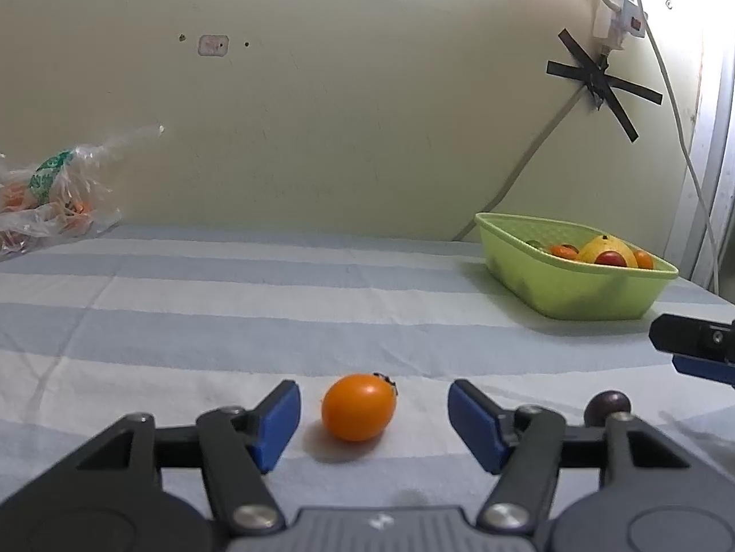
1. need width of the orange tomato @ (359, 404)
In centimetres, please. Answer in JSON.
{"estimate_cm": 3}
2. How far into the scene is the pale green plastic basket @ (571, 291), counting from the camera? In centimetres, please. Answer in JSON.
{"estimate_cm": 31}
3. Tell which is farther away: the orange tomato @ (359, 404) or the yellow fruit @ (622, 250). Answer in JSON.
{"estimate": "yellow fruit"}
